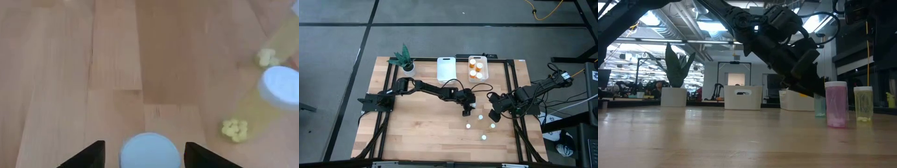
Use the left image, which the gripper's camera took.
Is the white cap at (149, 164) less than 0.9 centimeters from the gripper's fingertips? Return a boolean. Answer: false
